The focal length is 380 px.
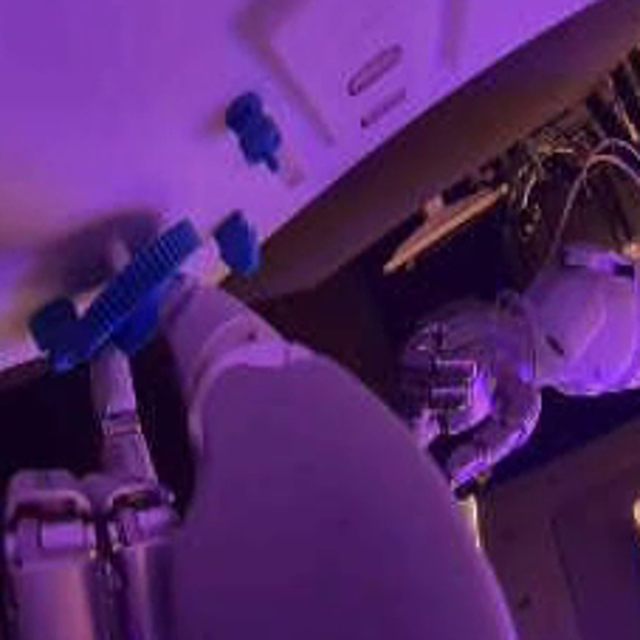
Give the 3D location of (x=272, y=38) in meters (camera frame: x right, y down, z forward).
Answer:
(-0.009, -0.061, 0.095)

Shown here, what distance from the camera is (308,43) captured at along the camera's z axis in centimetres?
10.4

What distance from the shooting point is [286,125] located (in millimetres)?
152

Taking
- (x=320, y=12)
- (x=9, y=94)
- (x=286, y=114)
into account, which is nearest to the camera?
(x=9, y=94)

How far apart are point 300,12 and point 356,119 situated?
8.1cm

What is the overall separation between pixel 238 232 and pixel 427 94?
4.75 inches

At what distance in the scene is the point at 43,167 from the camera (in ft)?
0.26

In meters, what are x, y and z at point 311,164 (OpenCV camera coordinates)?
(-0.002, -0.066, 0.204)

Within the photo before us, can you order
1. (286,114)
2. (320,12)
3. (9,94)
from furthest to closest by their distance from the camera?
(286,114)
(320,12)
(9,94)

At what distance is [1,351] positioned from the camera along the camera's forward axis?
126 mm

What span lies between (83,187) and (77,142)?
0.02 metres

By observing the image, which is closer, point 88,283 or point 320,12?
point 320,12

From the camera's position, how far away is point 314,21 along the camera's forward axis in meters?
0.10

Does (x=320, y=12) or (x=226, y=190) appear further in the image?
(x=226, y=190)

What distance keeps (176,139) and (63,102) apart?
0.148 ft

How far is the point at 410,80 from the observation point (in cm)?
16.7

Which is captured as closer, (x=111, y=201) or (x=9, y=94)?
(x=9, y=94)

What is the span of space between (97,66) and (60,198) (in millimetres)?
40

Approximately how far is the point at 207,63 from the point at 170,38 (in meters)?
0.02

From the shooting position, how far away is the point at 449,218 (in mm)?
1624

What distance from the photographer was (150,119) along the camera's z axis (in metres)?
0.10

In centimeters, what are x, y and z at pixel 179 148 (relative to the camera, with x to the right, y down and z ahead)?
(-4.4, -4.7, 11.9)

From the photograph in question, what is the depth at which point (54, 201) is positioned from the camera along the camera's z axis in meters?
0.09
